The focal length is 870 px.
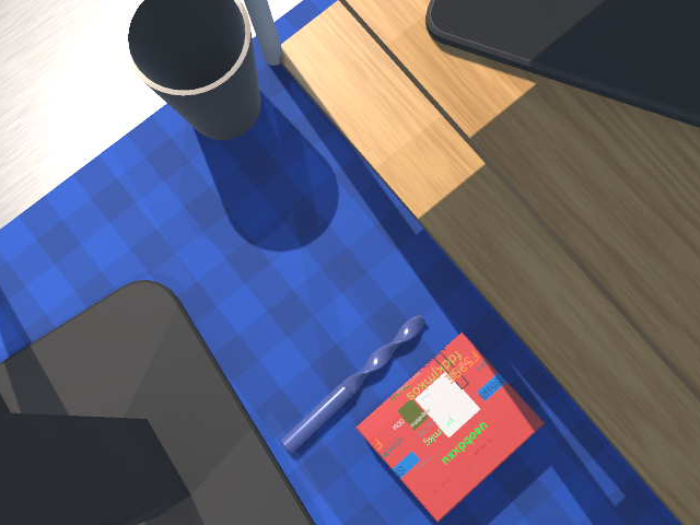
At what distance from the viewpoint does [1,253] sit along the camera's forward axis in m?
0.585

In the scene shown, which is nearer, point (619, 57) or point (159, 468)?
point (619, 57)

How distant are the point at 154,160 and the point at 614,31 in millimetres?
342

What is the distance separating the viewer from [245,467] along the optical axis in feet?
1.771

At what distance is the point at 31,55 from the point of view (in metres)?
1.410

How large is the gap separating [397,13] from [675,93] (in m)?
0.118

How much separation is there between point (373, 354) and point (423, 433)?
63 millimetres

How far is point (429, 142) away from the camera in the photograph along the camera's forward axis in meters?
0.575

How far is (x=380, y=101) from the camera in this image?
0.583 meters

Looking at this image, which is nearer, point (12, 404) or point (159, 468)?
point (159, 468)

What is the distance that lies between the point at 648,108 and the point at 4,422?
0.935 ft

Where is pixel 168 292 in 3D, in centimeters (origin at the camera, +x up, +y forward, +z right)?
(-1.9, 56.4, -11.7)

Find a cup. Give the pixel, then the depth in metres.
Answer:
(197, 60), 0.576 metres

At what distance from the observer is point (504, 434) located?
51.5 cm

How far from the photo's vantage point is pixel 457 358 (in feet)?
1.724

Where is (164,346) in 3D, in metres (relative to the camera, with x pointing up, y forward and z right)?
(-0.053, 0.557, -0.118)

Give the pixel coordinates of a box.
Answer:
(450,427)

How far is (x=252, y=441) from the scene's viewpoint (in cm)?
54.3

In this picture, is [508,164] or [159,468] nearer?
[508,164]
